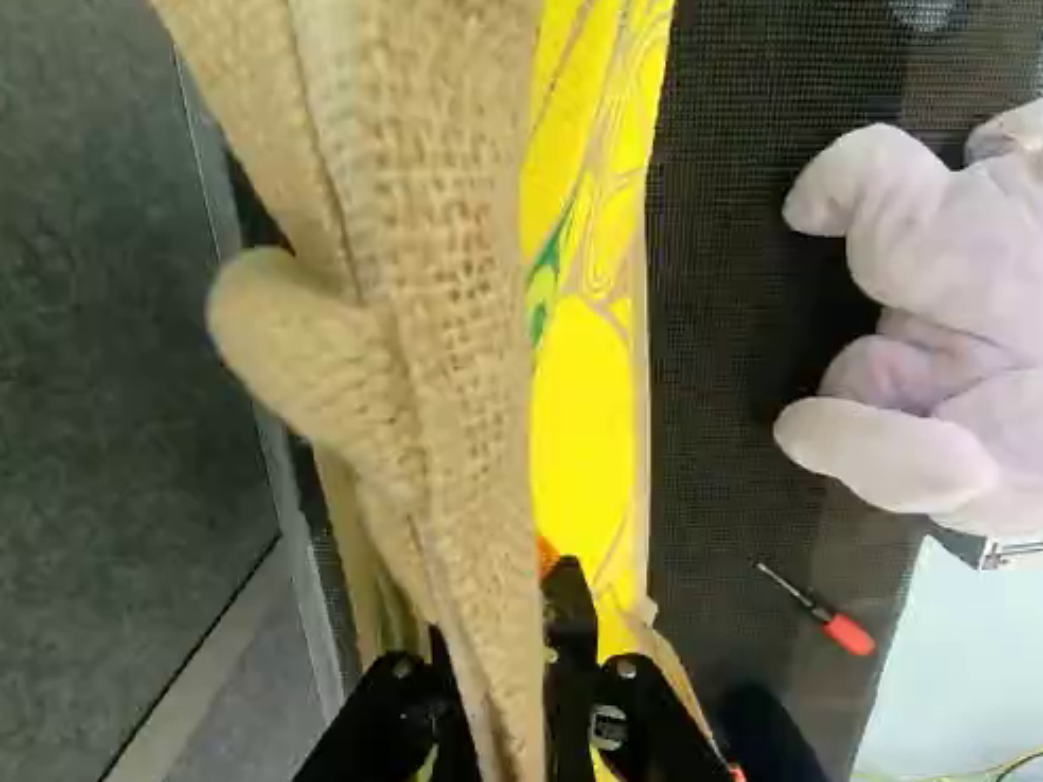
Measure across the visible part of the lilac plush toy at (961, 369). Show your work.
Physical size ≈ 25.0 cm
Endpoints: (935, 156), (982, 533)
Size in the image = √((982 − 935)² + (533 − 156)²) = 380 px
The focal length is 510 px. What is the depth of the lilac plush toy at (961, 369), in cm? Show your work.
Distance from the camera = focal length × physical size / size in the image = 510 × 25.0 / 380 = 33.6 cm
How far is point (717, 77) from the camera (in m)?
0.364
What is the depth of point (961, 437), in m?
0.312
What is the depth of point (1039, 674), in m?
1.467
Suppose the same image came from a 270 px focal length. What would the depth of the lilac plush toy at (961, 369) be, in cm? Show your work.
Distance from the camera = focal length × physical size / size in the image = 270 × 25.0 / 380 = 17.8 cm
